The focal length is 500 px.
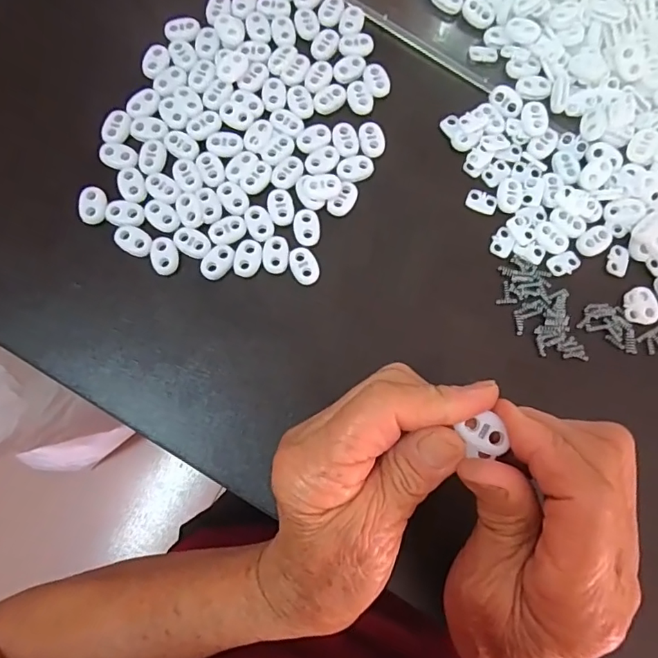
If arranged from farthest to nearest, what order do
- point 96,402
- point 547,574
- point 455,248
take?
point 455,248 → point 96,402 → point 547,574

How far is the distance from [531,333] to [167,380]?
21.1 centimetres

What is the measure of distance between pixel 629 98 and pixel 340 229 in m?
0.195

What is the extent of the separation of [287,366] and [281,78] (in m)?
0.184

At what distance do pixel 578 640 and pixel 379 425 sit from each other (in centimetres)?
9.2

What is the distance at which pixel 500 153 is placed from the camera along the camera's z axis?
0.317m

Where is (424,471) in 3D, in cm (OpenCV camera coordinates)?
(3.7, 5.5, 19.3)

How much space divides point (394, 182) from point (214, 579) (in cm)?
24.0

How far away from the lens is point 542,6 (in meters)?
0.321

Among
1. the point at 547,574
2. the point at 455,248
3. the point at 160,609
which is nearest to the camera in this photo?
the point at 547,574

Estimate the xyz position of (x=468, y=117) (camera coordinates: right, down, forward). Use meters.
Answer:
(0.088, -0.133, 0.316)

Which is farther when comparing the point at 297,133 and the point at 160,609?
the point at 297,133

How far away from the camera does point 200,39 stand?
32.4 centimetres

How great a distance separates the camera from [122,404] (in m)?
0.277

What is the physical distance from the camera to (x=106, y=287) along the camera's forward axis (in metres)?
0.292

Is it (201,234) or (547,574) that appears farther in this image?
(201,234)

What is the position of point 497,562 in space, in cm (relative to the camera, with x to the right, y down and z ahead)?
(6.2, 8.6, 18.5)

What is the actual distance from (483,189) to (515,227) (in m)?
0.031

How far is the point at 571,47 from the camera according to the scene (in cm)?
31.5

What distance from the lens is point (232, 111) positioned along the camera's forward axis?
0.314m

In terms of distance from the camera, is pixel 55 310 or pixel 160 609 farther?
pixel 55 310

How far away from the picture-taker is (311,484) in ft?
0.596

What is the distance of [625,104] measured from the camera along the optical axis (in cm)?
30.7
